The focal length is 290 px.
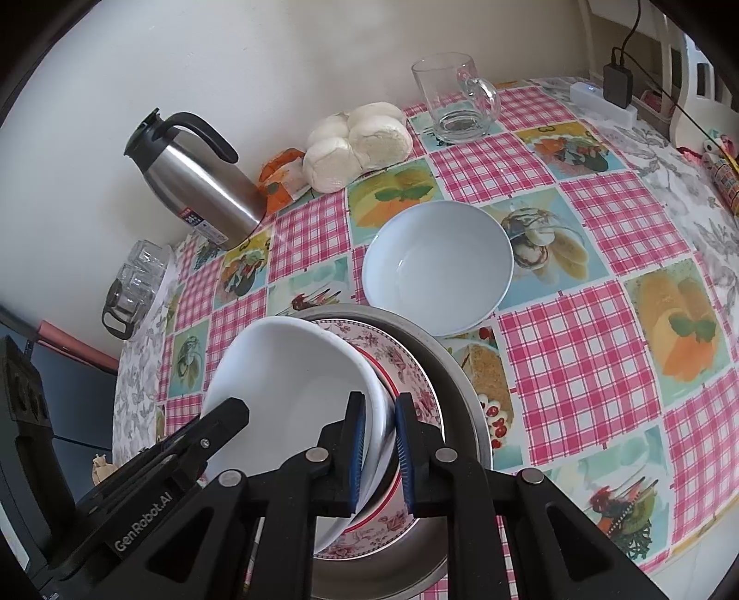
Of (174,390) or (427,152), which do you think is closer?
(427,152)

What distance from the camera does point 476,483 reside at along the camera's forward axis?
6.3 cm

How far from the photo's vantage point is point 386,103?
1.002 feet

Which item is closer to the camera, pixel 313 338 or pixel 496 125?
pixel 313 338

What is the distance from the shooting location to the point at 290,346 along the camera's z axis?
145mm

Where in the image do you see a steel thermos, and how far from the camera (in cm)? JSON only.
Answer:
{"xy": [194, 185], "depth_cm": 31.8}

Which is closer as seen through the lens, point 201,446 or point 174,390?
point 201,446

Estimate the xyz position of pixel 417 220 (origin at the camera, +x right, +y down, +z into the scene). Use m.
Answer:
(0.036, -0.088, 0.225)

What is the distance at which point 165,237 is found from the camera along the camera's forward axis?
0.580 meters

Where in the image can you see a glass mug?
(457, 97)

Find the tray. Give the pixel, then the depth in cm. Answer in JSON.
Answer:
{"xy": [467, 393], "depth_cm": 15.6}

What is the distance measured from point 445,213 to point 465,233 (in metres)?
0.023

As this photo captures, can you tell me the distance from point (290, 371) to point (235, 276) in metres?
0.301

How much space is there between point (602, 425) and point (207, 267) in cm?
59.8

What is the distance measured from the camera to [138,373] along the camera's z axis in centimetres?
46.2

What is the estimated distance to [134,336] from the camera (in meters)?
0.513

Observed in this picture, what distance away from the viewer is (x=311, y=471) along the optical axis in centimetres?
7.0

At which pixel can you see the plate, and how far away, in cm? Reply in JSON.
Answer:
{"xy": [411, 369], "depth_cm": 18.3}

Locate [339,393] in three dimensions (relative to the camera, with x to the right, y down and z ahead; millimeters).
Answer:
(-20, 38, 155)

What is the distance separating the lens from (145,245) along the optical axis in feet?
1.635

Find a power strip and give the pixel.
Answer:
(605, 106)

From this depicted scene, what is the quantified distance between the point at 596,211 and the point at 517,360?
181mm
